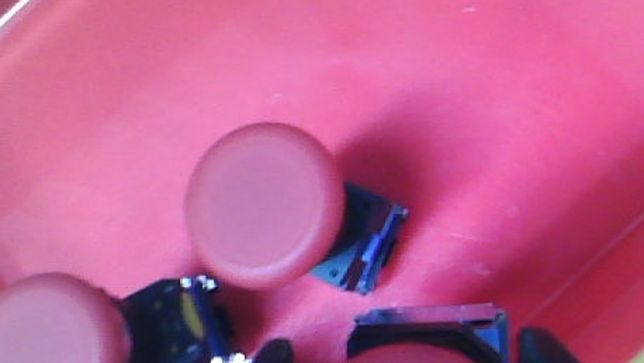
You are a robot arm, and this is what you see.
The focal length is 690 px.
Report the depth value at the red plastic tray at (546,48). It's roughly 22.6cm from the lens.
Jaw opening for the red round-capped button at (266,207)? I'd put it at 3.7cm.
